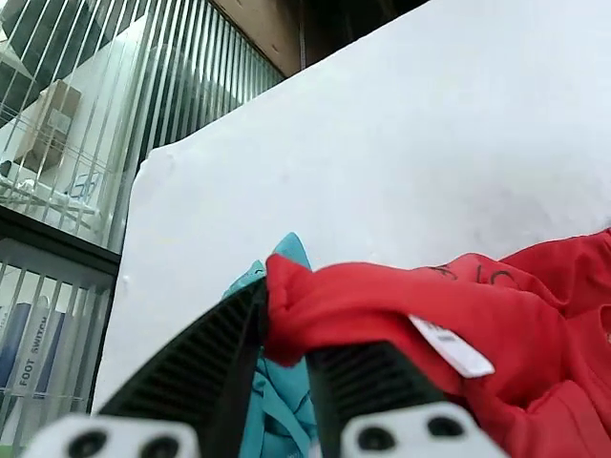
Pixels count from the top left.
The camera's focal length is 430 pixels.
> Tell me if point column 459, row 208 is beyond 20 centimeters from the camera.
Yes
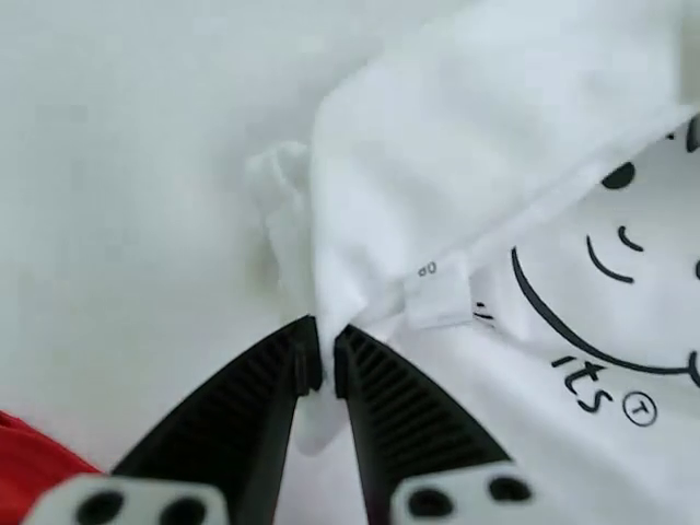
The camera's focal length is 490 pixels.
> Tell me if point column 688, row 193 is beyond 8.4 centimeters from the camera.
Yes
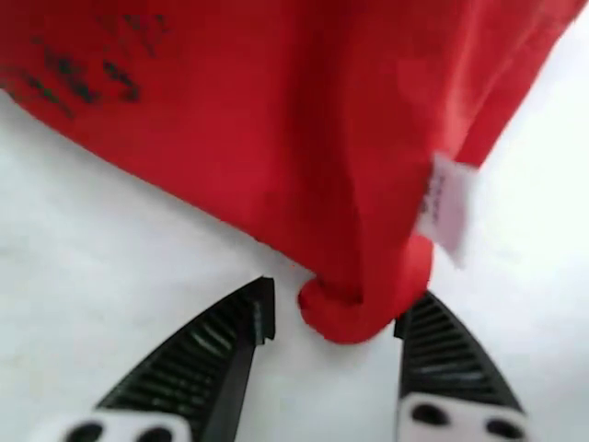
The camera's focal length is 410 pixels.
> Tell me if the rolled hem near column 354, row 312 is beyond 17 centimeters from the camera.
No
